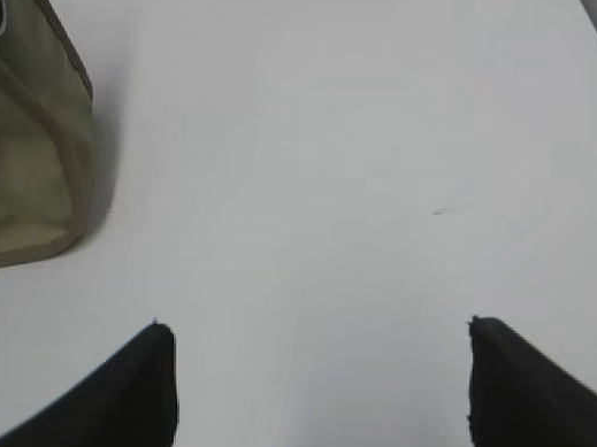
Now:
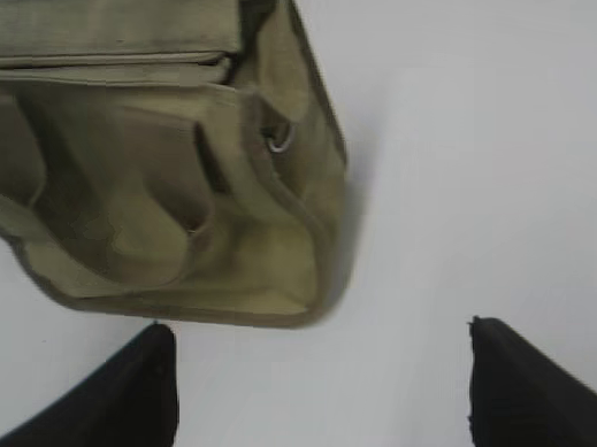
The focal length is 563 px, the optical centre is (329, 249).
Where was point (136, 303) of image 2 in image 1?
out of view
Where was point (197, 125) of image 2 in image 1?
out of view
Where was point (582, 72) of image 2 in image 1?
[306, 2]
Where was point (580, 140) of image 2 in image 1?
[313, 53]
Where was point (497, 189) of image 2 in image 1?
[248, 100]
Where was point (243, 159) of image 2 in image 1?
out of view
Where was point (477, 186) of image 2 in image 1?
[230, 101]
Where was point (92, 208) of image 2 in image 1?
out of view
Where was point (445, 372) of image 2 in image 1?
[225, 261]
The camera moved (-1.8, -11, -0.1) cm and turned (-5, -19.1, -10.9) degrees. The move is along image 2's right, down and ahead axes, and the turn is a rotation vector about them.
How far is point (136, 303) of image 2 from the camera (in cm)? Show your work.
In image 1: out of view, so can't triangulate
Depth ~ 45.1 cm
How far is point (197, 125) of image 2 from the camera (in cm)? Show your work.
In image 1: out of view, so can't triangulate
Depth ~ 28.8 cm
